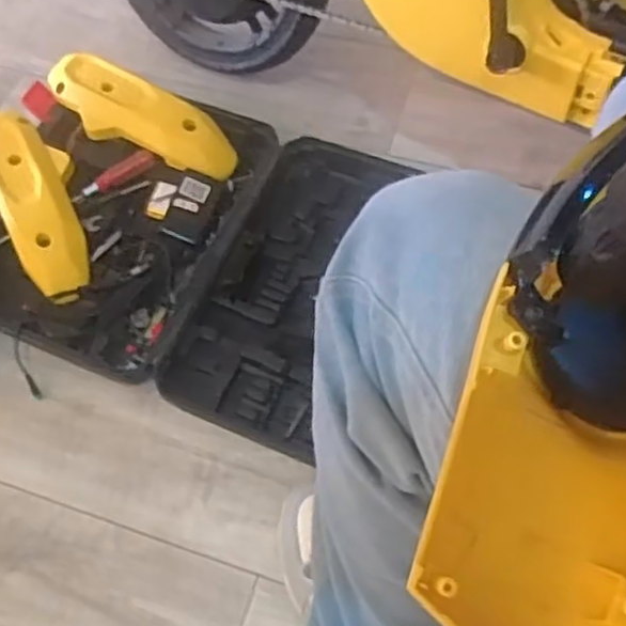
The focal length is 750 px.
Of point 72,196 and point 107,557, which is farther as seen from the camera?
point 72,196

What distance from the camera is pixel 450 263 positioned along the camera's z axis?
38.8 cm

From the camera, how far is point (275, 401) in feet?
2.885

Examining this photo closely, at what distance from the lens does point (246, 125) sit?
1.052 meters

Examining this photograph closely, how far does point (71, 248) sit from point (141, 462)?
0.934 ft

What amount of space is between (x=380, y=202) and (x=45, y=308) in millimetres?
613

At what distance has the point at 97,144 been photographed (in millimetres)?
1011

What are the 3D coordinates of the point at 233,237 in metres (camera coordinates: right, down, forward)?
(-0.101, -0.094, 0.947)

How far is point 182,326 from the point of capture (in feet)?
2.953

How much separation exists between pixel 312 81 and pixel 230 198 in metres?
0.238

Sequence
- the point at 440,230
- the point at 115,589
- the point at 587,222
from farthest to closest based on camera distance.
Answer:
the point at 115,589, the point at 440,230, the point at 587,222

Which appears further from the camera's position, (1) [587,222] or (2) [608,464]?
(2) [608,464]

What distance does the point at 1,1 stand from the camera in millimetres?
1206

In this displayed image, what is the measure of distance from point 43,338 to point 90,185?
220 mm

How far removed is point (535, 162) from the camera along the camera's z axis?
105.6cm

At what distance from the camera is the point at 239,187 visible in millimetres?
1035

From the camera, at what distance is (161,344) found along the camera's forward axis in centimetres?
88.4

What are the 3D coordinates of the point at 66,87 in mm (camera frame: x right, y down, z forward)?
(-339, -309, 1028)

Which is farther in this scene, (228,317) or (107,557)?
(228,317)

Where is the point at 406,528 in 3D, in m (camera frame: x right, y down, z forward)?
(0.058, 0.134, 0.465)

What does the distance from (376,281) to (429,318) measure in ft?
0.131

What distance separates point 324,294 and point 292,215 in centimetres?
56.7

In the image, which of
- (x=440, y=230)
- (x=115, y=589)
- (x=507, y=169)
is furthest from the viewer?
(x=507, y=169)
